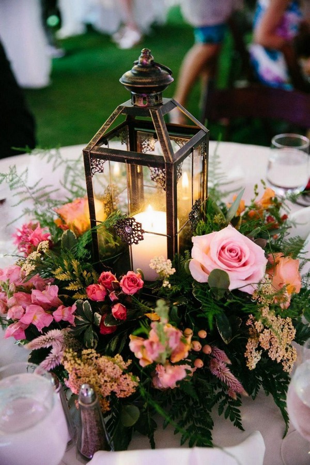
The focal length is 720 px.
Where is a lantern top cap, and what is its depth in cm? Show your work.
Position in the image: (146, 78)
Edge pixels: (135, 104), (153, 58)
Apparent span = √((153 - 135)² + (104 - 58)²) = 49 px
Actual span ≈ 6.3 cm
Distance from the camera = focal length · actual span / apparent span = 720 · 6.3 / 49 = 92.6 cm
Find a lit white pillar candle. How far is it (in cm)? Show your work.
Position in the image: (150, 242)
Edge pixels: (144, 279), (155, 210)
Apparent span = √((155 - 144)² + (279 - 210)²) = 70 px
Actual span ≈ 9.5 cm
Distance from the camera = focal length · actual span / apparent span = 720 · 9.5 / 70 = 97.7 cm
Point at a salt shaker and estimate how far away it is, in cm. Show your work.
Position in the image: (91, 424)
Edge pixels: (87, 384), (92, 456)
Apparent span = √((92 - 87)² + (456 - 384)²) = 72 px
Actual span ≈ 8.6 cm
Distance from the camera = focal length · actual span / apparent span = 720 · 8.6 / 72 = 86.0 cm
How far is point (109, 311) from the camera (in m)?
0.949
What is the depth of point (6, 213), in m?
1.181
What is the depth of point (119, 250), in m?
1.030
